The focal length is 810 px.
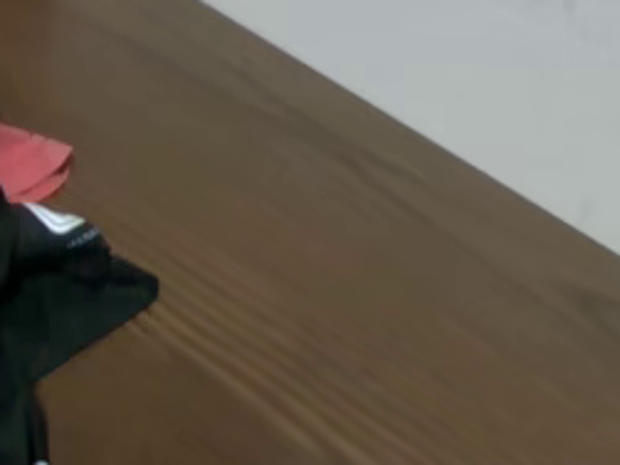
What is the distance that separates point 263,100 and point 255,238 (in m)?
0.177

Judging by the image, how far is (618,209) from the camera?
0.596m

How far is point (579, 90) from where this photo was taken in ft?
1.915

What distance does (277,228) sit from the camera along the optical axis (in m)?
0.469

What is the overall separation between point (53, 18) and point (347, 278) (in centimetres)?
28.3

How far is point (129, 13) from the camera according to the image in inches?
25.28

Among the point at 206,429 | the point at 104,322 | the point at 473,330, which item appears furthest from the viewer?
the point at 473,330

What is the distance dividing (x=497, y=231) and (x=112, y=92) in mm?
265

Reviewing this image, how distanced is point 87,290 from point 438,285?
19.9cm

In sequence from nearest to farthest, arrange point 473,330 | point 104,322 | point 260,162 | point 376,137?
point 104,322, point 473,330, point 260,162, point 376,137

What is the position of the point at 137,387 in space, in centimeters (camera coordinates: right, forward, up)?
(-6.6, 34.0, -6.2)

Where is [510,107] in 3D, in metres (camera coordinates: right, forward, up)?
(0.156, 0.614, 0.098)

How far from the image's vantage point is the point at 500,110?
619 mm

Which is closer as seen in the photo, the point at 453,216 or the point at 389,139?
the point at 453,216

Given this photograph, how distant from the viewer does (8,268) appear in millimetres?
344

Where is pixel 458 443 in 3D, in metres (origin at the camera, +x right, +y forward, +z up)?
(0.069, 0.368, -0.099)

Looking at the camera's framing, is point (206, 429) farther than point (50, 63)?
No

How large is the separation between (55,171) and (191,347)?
0.129m

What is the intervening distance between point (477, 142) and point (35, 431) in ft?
1.417

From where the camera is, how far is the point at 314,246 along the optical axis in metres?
0.467

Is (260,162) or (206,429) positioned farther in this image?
(260,162)

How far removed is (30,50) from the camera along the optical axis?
541mm

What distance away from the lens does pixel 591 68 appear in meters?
0.573
